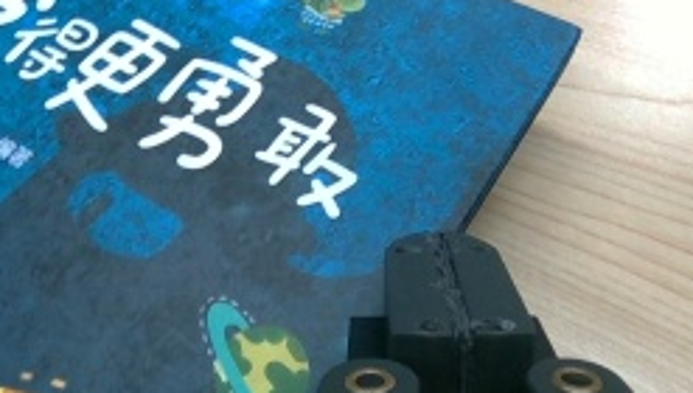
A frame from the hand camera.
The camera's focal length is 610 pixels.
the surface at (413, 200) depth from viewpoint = 11.7 cm
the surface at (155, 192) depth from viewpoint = 12.3 cm
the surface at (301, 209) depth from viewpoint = 11.8 cm
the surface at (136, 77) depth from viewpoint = 13.9 cm
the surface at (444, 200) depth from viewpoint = 11.7 cm
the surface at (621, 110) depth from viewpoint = 16.1 cm
